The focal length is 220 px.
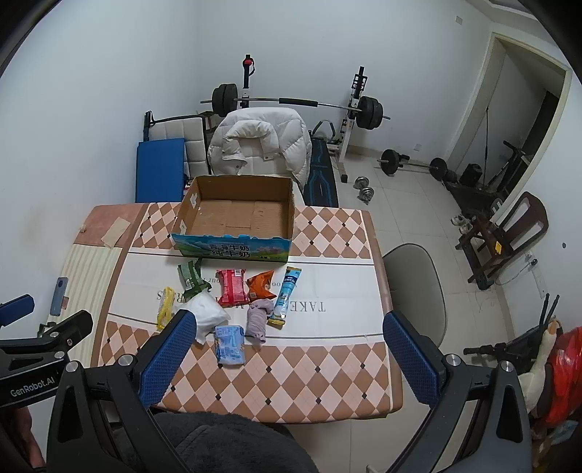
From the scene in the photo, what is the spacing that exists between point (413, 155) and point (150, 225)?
9.742 feet

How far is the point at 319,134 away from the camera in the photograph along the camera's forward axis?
223.1cm

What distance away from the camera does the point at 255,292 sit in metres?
0.57

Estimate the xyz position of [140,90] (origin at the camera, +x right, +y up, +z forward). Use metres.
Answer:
(-0.872, 0.914, 0.845)

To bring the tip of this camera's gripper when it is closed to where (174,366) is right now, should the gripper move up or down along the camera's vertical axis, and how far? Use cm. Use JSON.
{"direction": "down", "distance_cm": 2.1}

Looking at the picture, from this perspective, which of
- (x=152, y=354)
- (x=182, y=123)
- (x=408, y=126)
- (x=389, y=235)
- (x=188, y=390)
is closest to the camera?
(x=152, y=354)

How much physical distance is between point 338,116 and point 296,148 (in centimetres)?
126.4

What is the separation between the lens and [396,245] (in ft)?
5.58

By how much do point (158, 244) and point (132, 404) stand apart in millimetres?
739

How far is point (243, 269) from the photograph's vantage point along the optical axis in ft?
2.12

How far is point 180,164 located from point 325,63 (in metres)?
1.67

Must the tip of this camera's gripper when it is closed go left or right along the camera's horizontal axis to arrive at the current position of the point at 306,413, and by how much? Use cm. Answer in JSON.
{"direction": "right", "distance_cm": 3.9}

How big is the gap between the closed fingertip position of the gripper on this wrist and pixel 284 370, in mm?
455

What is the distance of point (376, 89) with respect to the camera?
70.22 inches

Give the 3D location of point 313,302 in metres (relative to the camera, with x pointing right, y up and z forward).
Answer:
(0.066, -0.153, 0.611)

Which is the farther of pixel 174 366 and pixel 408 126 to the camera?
pixel 408 126

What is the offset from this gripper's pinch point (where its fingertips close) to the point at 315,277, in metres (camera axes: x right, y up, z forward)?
(0.076, -0.053, 0.527)

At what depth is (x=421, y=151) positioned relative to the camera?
237.2cm

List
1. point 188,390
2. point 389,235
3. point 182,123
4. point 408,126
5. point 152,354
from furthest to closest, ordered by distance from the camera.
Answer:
point 408,126, point 389,235, point 182,123, point 188,390, point 152,354

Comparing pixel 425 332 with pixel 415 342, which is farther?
pixel 425 332

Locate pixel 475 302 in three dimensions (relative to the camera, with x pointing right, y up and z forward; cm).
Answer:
(163.3, -49.0, 142.7)

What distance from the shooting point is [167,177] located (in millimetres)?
1108

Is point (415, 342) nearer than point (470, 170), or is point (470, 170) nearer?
point (415, 342)

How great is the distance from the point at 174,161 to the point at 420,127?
2623mm

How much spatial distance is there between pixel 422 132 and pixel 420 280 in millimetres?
2500

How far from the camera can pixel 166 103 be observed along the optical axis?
118.5 centimetres

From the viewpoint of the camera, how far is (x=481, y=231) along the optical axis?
1392mm
